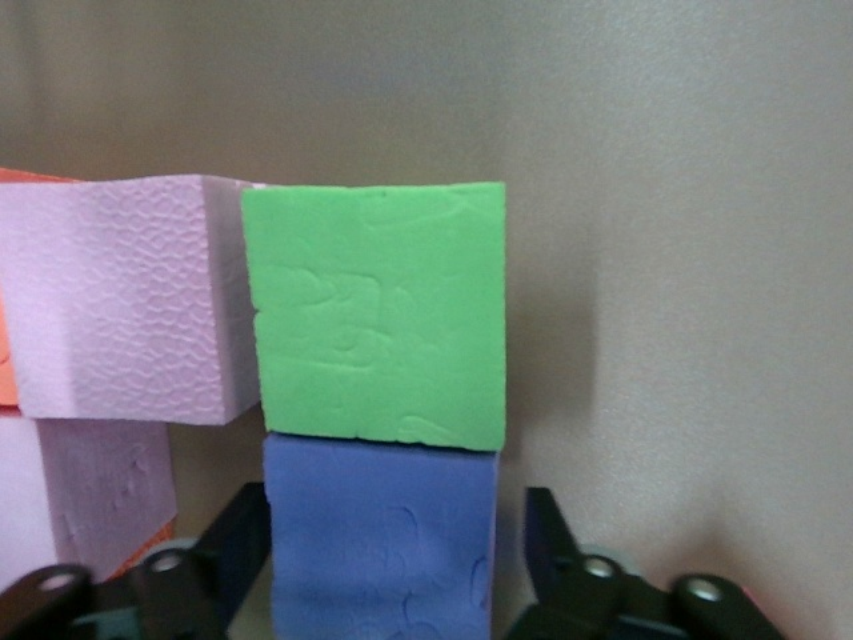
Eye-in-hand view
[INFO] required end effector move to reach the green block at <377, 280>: left by 0.00 m; up by 0.08 m; back by 0.04 m
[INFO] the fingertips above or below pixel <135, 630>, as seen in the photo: above
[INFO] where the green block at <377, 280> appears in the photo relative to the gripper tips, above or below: above
